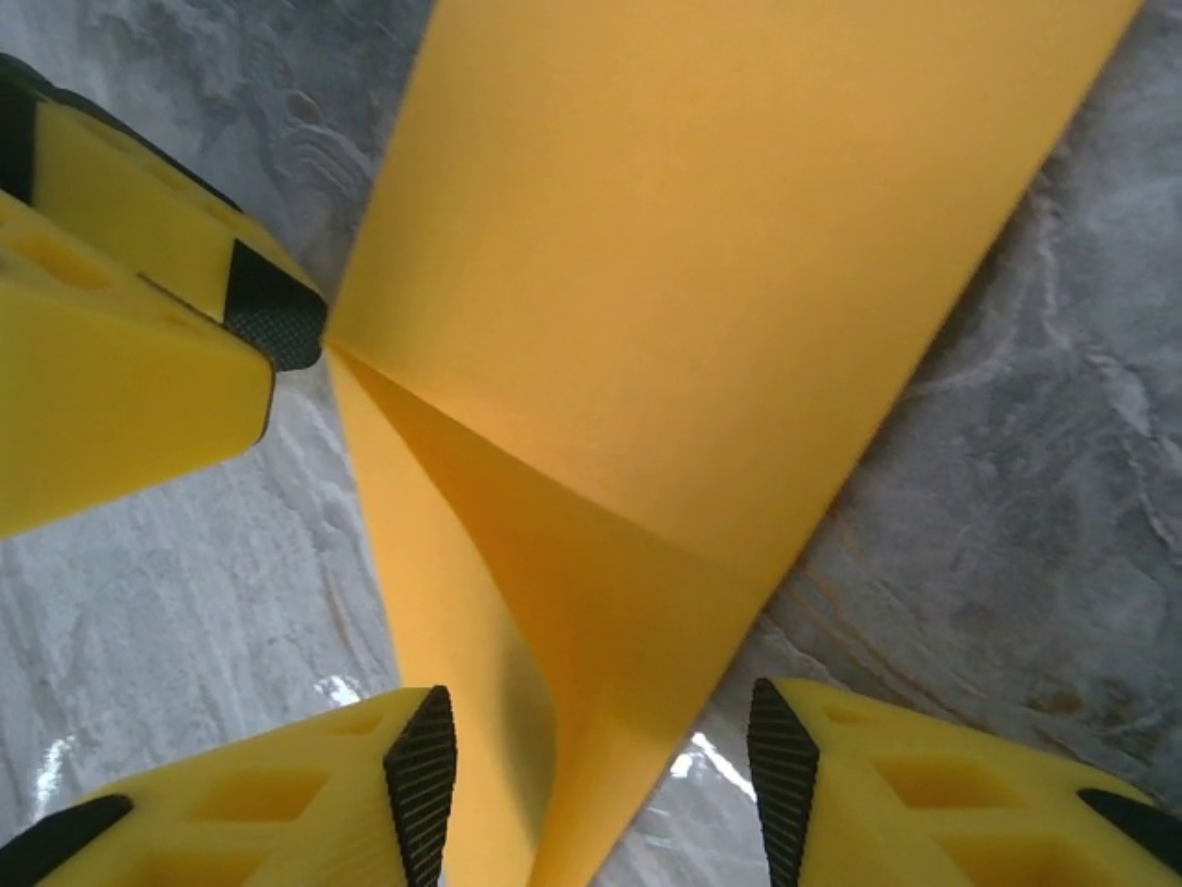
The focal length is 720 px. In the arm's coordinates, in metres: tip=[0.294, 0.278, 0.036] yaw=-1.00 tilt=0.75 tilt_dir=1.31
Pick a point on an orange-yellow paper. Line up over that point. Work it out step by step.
Orange-yellow paper: at (671, 241)
Where the gripper would land: (673, 682)
Gap right in the picture ≈ 0.006 m
Gap up in the picture ≈ 0.066 m
Picture right, in the arm's axes = (cos(yaw), sin(yaw)) = (cos(-1.00), sin(-1.00)) = (0.540, -0.841)
Picture up, in the arm's axes = (-sin(yaw), cos(yaw)) = (0.841, 0.540)
Move = gap right × picture right + gap up × picture up = 0.006 × (0.540, -0.841) + 0.066 × (0.841, 0.540) = (0.059, 0.031) m
Goal = tip + move = (0.294, 0.278) + (0.059, 0.031) = (0.353, 0.309) m
Distance to move = √(0.059² + 0.031²) = 0.067 m
Lined up before the move (within 0.02 m)? 0.067 ≥ 0.02, so no
